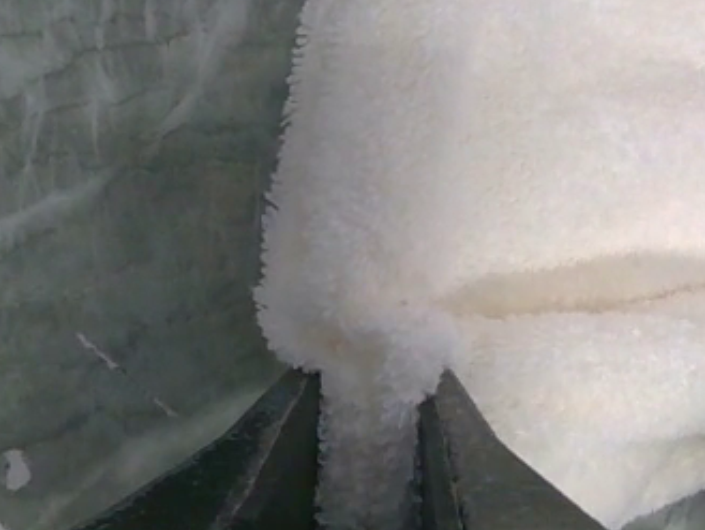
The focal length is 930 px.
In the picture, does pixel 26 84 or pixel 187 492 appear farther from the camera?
pixel 26 84

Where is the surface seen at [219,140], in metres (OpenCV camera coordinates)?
(-0.021, -0.020, 0.151)

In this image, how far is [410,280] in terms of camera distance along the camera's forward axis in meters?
0.153

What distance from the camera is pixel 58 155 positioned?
0.140m

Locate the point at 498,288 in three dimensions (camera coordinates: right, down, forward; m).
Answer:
(0.026, 0.004, 0.164)

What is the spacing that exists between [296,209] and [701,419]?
0.094 metres

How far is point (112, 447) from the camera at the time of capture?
0.510 ft

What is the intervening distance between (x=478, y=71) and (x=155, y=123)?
2.15 inches

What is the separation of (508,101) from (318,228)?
41mm

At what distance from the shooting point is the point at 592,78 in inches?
6.55

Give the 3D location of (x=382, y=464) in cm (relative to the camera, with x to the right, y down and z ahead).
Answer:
(0.5, 3.0, 13.8)

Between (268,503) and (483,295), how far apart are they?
0.262ft

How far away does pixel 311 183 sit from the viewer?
0.502 feet

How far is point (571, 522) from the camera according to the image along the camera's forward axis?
0.267ft

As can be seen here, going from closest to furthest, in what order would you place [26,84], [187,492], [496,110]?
[187,492] < [26,84] < [496,110]

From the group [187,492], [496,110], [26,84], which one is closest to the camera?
[187,492]

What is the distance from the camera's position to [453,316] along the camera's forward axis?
157 mm

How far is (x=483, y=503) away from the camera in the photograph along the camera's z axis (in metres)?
0.086

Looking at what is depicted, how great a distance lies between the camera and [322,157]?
153mm

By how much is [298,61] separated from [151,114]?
2.6 cm

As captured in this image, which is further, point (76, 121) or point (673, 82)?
point (673, 82)

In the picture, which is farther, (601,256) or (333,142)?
(601,256)

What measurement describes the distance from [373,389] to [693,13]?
0.096 m
